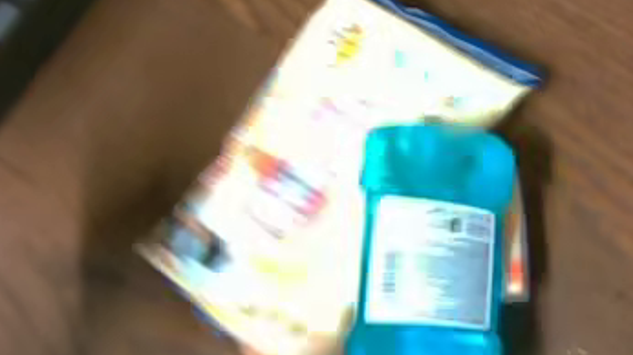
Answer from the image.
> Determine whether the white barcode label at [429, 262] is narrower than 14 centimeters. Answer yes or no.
Yes
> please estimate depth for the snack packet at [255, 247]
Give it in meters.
I'd say 0.336 meters.
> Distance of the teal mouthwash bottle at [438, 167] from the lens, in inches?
Close to 11.2 inches.
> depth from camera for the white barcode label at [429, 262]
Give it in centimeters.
I'd estimate 27.5 centimeters.
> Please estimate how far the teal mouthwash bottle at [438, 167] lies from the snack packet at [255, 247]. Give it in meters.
About 0.118 meters.
